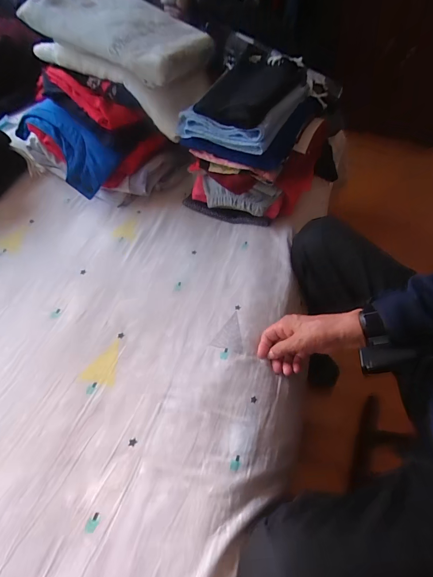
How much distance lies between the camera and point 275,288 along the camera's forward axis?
0.652 m

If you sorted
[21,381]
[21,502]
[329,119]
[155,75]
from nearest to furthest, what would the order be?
1. [21,502]
2. [21,381]
3. [155,75]
4. [329,119]

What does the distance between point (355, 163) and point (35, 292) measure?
1.567 m

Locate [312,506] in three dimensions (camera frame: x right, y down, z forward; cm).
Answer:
(11.3, 25.5, 39.6)

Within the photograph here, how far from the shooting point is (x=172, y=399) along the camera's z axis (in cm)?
50.6

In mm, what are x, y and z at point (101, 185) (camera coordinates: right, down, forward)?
(-255, -228, 749)

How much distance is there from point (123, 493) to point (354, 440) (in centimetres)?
66.4

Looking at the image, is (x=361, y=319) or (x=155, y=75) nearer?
(x=361, y=319)

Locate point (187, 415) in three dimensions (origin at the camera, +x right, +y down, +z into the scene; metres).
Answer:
(-0.042, 0.183, 0.490)

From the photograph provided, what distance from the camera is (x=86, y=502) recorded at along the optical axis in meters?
0.425

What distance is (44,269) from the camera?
0.636m

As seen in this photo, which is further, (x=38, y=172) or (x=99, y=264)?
(x=38, y=172)

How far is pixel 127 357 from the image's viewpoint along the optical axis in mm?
547

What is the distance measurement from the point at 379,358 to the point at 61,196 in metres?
0.724

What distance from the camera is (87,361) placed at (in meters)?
0.542

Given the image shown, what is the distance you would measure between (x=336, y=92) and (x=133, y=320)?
65.3 centimetres

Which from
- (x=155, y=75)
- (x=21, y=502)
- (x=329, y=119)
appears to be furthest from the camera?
(x=329, y=119)

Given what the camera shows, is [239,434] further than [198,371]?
No

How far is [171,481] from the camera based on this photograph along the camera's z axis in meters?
0.439

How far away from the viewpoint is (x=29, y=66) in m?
1.006

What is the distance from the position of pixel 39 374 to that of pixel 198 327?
26.0 cm

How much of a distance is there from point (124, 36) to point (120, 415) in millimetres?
678

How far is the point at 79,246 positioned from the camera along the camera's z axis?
0.689 m
